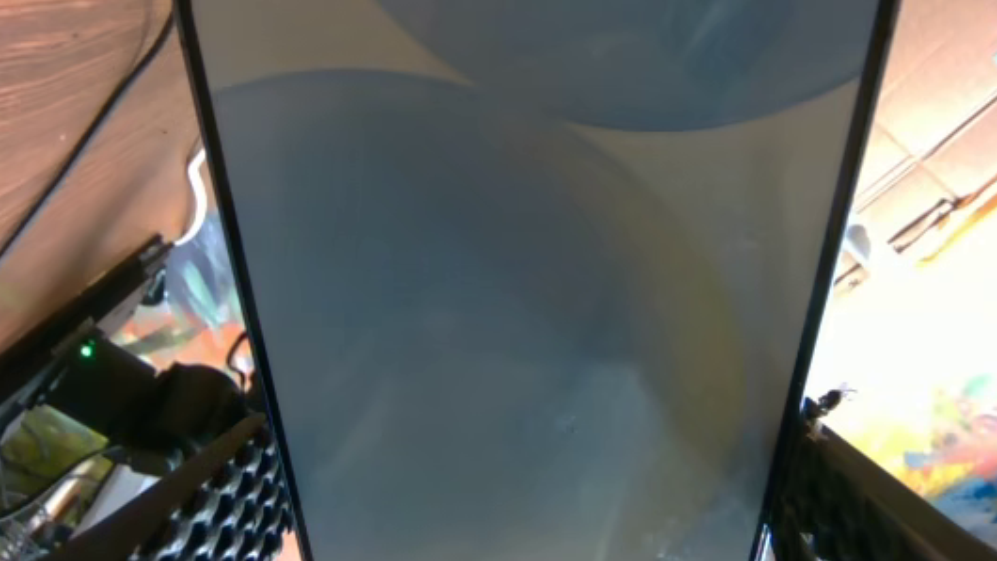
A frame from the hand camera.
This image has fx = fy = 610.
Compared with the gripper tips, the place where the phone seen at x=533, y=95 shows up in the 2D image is higher.
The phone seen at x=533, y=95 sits 6cm from the gripper's fingertips.
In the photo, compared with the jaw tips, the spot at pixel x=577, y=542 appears lower.
